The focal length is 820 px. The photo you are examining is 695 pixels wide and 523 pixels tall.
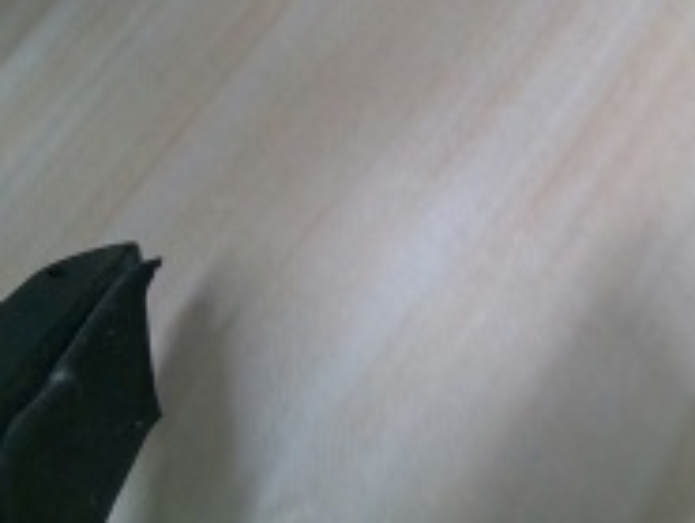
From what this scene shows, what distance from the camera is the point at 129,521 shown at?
10.6 cm

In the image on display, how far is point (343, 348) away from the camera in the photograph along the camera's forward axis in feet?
0.37

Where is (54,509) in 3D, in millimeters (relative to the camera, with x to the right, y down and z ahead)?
(-24, 20, 68)

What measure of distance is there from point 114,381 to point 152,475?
0.03m

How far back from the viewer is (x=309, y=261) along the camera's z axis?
116mm

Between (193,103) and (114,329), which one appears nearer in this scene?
(114,329)

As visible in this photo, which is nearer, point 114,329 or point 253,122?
point 114,329

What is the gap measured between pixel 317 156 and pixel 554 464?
0.06 m

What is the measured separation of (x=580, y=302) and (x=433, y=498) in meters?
0.03

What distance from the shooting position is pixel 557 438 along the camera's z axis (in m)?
0.11

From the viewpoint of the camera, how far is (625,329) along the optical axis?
0.11 meters

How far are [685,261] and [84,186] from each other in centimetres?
8.8

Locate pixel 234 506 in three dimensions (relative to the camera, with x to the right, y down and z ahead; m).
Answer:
(-0.014, 0.031, 0.106)

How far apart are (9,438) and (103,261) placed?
0.085 ft

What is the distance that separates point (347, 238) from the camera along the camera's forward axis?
4.62 inches

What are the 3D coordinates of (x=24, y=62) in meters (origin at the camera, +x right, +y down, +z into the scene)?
(-0.050, -0.031, 0.127)

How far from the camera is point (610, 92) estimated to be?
0.12 m

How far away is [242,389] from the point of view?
0.363ft

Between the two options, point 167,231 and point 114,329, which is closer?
point 114,329

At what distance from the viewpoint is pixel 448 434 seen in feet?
0.36
